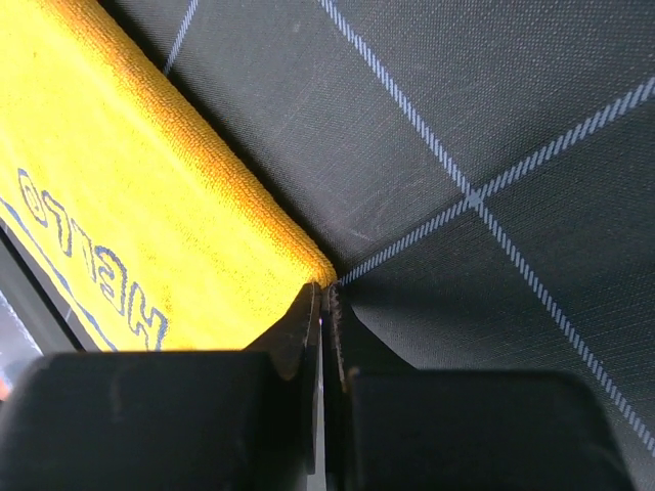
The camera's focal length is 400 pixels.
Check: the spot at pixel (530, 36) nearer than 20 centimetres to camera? yes
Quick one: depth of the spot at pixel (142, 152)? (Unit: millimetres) 175
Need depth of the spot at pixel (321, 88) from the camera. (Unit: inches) 4.8
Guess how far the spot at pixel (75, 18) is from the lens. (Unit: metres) 0.162
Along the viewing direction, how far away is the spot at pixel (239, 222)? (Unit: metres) 0.149
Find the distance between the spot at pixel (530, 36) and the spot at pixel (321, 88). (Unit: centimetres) 5.8
